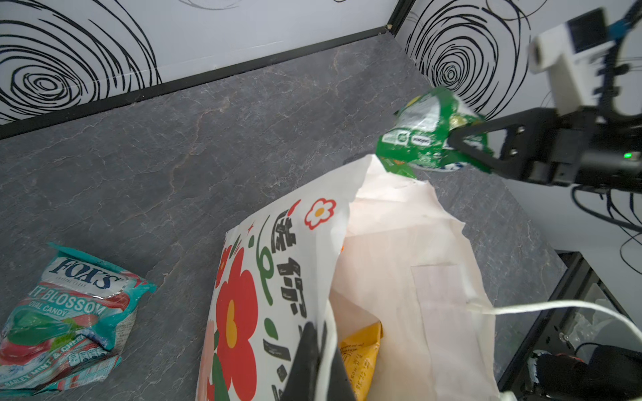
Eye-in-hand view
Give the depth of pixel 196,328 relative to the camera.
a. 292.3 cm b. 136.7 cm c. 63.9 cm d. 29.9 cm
d
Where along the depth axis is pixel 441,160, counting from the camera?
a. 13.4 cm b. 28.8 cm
b
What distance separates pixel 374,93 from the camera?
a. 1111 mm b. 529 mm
b
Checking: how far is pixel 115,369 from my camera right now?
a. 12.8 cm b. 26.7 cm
b
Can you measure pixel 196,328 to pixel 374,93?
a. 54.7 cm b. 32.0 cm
a
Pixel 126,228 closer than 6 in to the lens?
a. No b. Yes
a
